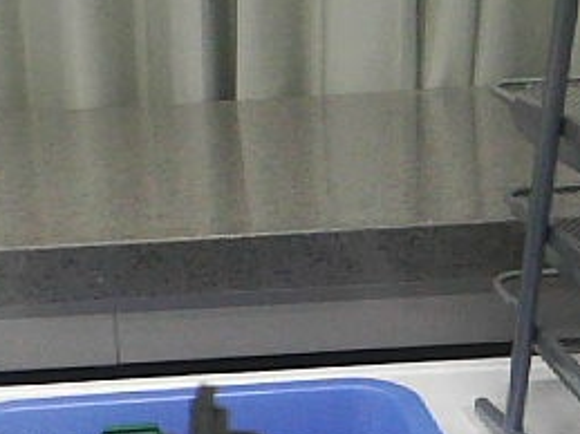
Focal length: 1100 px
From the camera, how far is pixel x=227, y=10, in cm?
132.6 cm.
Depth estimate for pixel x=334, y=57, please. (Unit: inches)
51.5 in.
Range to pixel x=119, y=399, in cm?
61.9 cm.
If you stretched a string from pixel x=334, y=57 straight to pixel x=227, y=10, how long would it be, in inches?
5.6 in.
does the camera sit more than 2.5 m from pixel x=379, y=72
No.
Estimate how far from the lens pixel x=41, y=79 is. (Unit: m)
1.315 m.
